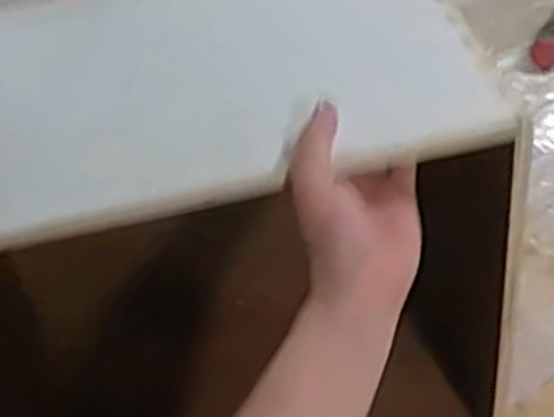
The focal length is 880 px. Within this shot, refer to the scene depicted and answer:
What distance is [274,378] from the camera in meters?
0.45

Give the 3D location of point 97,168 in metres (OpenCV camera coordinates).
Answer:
(-0.143, -0.031, 0.710)

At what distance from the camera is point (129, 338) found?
832 millimetres

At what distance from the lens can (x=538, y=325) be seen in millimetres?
795

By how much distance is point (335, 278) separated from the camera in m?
0.46

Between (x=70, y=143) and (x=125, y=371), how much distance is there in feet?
0.81

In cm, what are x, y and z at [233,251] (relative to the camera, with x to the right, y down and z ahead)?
(-4.1, 4.2, 84.9)

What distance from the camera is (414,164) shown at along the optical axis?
0.52 m

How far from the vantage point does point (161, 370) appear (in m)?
0.84

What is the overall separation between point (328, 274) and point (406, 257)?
0.157ft

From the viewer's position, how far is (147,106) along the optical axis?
0.69m

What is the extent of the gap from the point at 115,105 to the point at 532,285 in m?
0.41

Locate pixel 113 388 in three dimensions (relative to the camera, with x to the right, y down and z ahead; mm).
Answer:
(-154, 171, 830)

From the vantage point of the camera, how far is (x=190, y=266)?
83.9 centimetres

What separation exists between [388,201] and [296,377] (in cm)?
12.1

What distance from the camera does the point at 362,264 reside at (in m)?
0.47

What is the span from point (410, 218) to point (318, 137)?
0.243ft

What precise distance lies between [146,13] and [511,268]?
33.1 cm
